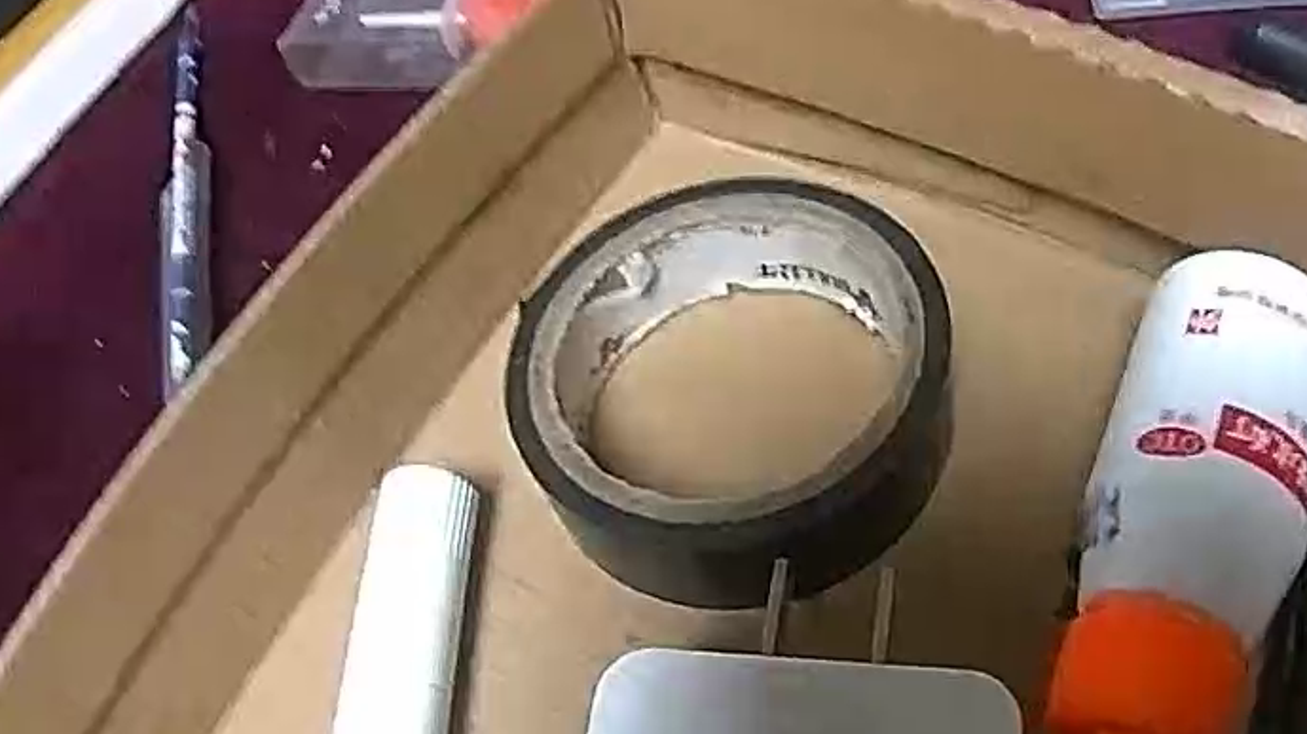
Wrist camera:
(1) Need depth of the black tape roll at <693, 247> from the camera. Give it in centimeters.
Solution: approximately 16 cm
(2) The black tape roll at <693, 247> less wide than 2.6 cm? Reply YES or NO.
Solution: NO
